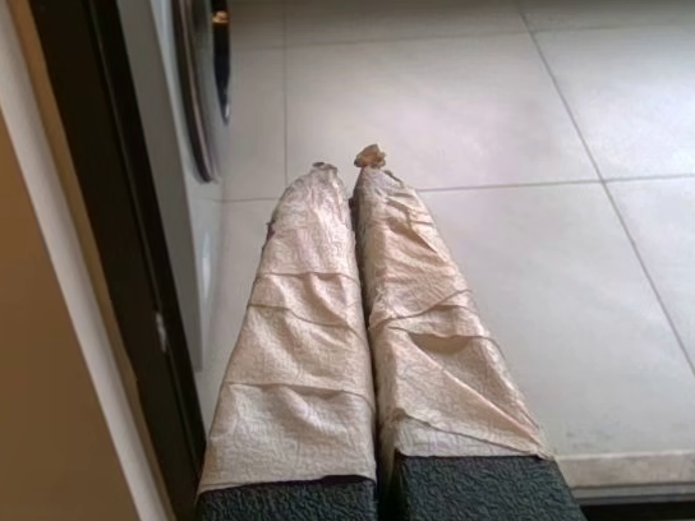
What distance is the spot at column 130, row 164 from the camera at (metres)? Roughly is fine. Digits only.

0.63

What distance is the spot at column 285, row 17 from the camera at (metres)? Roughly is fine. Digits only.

2.26

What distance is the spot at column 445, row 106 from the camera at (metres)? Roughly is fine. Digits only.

1.92

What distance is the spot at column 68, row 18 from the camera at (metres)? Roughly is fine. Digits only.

0.53

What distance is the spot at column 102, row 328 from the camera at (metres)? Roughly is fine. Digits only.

0.71

